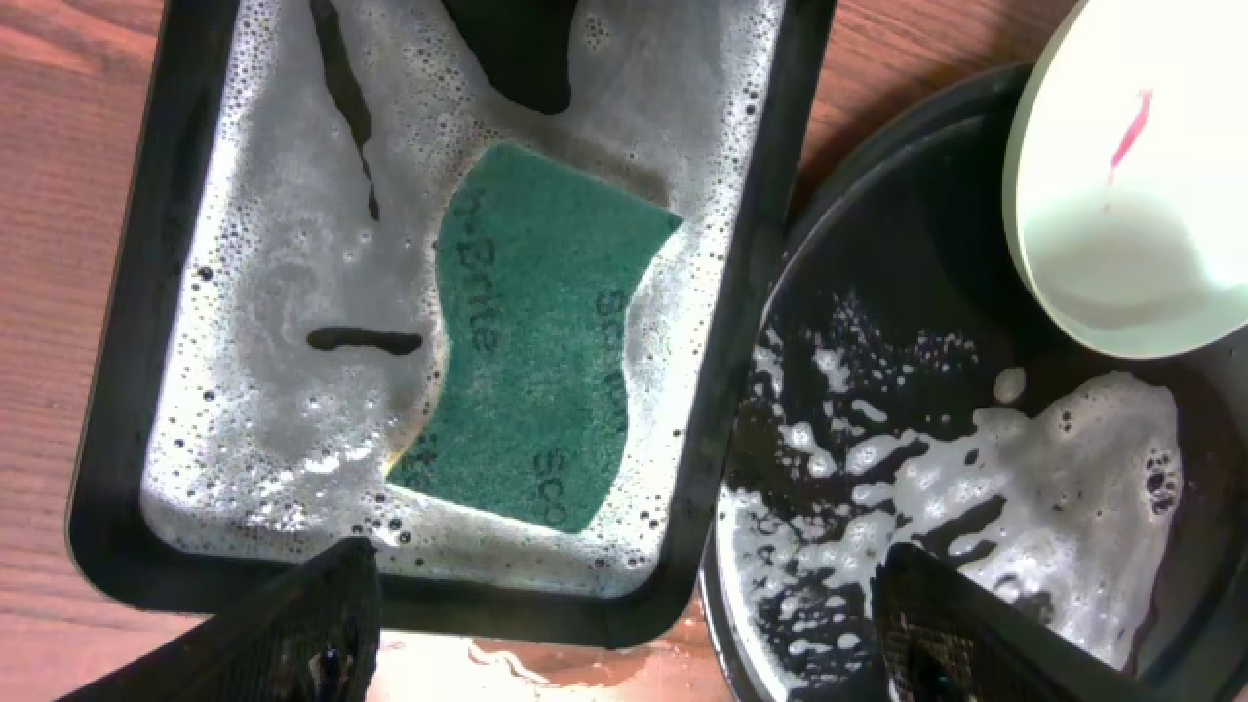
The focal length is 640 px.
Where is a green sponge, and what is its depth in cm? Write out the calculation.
Location: (537, 334)
Opposite edges: (488, 510), (574, 170)
Span in the image = √((574 - 488)² + (510 - 170)²) = 351 px
Real span ≈ 11.5 cm
Distance = focal length · real span / span in the image = 640 · 11.5 / 351 = 21.0 cm
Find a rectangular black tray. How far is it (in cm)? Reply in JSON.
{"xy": [135, 390], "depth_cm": 19.2}
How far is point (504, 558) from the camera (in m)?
0.230
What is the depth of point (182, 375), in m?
0.196
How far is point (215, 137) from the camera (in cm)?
19.2
